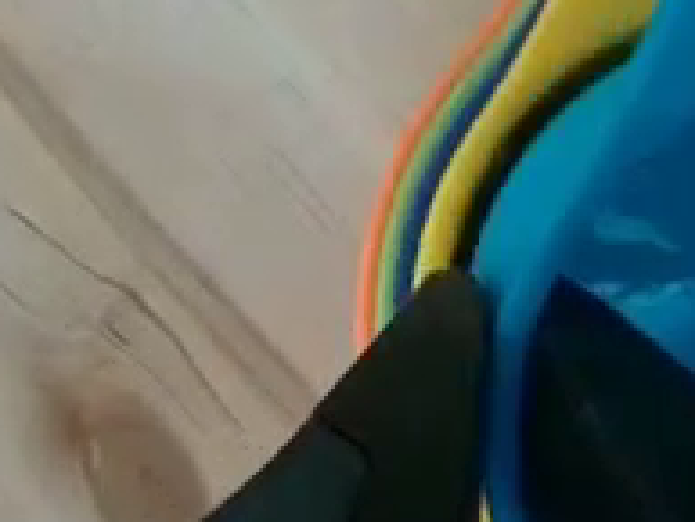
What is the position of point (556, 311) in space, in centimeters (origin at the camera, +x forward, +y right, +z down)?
(9.5, 1.7, 0.4)

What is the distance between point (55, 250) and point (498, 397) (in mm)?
115

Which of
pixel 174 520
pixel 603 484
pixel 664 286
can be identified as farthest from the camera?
pixel 174 520

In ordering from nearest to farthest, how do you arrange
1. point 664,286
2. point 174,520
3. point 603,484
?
point 603,484, point 664,286, point 174,520

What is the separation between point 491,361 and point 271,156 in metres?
0.104

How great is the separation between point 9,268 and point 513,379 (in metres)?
0.120

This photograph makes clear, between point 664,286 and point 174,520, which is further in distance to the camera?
point 174,520

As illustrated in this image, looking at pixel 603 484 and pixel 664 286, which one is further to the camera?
pixel 664 286

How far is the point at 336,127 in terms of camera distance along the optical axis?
185mm

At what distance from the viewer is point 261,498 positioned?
6.6 centimetres

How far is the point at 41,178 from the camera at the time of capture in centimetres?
19.2

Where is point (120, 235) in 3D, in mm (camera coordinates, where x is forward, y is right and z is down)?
(190, -36, -4)

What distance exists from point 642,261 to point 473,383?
1.61 inches

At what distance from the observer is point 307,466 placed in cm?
7.0

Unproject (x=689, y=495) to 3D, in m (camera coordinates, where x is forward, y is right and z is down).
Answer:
(0.067, 0.019, 0.013)

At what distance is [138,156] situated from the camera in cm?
19.0

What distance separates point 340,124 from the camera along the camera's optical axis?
18.5cm

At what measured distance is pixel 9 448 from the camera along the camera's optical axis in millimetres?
193

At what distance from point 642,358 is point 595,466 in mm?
13

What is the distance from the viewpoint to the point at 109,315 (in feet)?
0.626

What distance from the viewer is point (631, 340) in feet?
0.295
